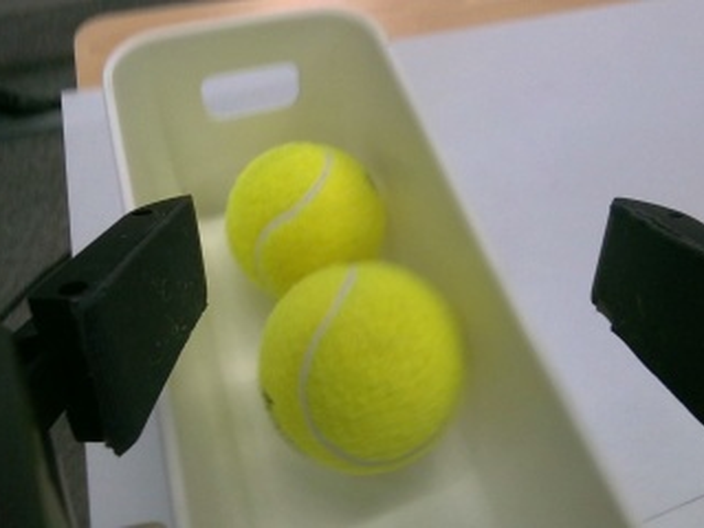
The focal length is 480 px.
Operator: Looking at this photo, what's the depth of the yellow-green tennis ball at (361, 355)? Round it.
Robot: roughly 14 cm
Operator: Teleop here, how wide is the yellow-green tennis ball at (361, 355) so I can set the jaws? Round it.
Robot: roughly 6 cm
